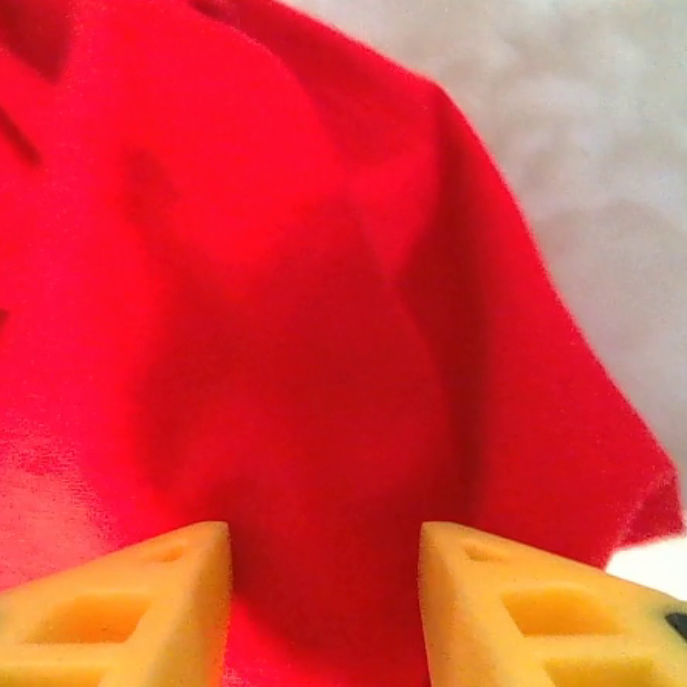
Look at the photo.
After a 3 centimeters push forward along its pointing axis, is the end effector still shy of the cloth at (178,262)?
Yes.
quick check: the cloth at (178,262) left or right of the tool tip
left
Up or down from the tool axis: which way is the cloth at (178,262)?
Up.
